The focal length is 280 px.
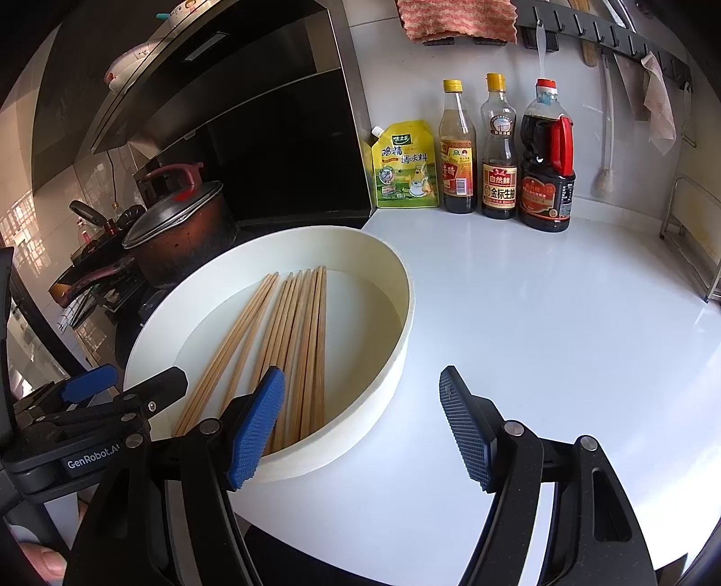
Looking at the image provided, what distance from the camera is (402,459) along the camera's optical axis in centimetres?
18.5

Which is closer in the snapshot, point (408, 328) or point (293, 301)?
point (408, 328)

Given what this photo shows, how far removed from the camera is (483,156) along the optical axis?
38.5cm

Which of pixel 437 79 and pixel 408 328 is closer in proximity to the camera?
pixel 408 328

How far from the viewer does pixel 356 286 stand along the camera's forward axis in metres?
0.308

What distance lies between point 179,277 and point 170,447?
35.0cm

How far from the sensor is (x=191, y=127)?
0.491 m

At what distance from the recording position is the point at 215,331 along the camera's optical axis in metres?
0.299

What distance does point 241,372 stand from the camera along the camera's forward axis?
0.245 meters

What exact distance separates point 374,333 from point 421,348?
4.9cm

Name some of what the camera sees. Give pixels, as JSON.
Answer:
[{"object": "basin", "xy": [406, 316]}]

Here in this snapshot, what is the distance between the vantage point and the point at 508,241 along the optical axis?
1.228 feet

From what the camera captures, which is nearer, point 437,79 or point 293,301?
point 293,301

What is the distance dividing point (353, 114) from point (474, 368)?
1.439 ft

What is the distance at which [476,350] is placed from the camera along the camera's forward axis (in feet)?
0.809

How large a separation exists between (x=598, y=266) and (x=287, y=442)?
0.448 m

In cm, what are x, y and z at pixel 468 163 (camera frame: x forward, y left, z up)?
(39.5, -17.9, 24.1)

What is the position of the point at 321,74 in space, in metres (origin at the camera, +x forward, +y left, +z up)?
(0.349, 0.070, 0.404)
